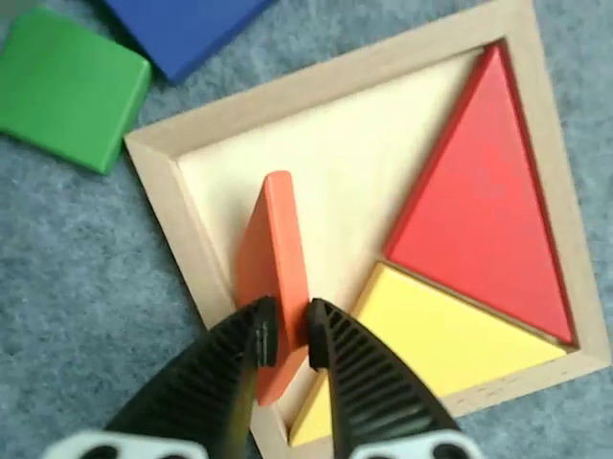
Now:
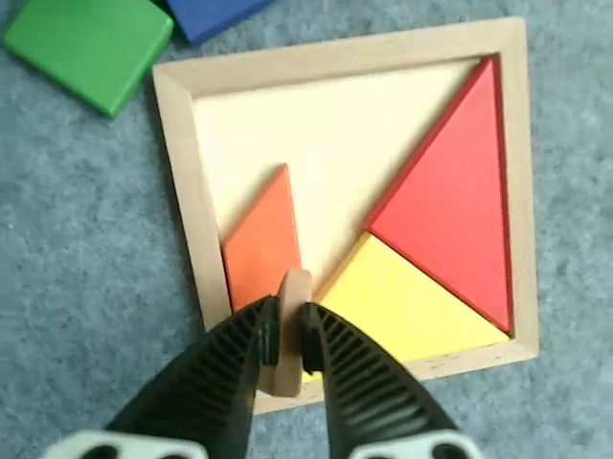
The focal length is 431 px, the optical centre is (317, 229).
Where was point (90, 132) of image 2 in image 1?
[86, 192]
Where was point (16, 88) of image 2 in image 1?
[4, 162]
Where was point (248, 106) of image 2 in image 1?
[245, 139]
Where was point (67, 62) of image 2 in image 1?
[48, 127]
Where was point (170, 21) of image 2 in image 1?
[146, 64]
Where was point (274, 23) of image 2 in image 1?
[259, 42]
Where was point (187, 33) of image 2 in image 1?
[166, 73]
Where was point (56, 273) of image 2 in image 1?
[80, 339]
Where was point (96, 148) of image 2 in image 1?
[95, 208]
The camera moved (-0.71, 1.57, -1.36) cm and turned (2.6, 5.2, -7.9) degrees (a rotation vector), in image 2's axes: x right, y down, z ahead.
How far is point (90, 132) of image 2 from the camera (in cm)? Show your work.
Match in image 1: (86, 192)
Lens distortion: small
Corrected for the turn = (86, 192) rotated by (-2.6, -5.2, 7.9) degrees = (41, 174)
Shift in x = 41 - 90 = -49 px
Pixels from centre = 41 - 317 = -276 px
Depth = (focal length * move right - pixels from centre * move ahead) / shift = (431 * (-0.71) - (-276) * (-1.36)) / (-49) = (-306.01 - 375.36) / (-49) = -681.37 / (-49) = 13.9 cm
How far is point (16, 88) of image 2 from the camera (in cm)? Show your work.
Match in image 1: (4, 162)
Lens distortion: small
Corrected for the turn = (4, 162) rotated by (-2.6, -5.2, 7.9) degrees = (-45, 130)
Shift in x = -45 - 16 = -61 px
Pixels from centre = -45 - 317 = -362 px
Depth = (focal length * move right - pixels from centre * move ahead) / shift = (431 * (-0.71) - (-362) * (-1.36)) / (-61) = (-306.01 - 492.32) / (-61) = -798.33 / (-61) = 13.1 cm
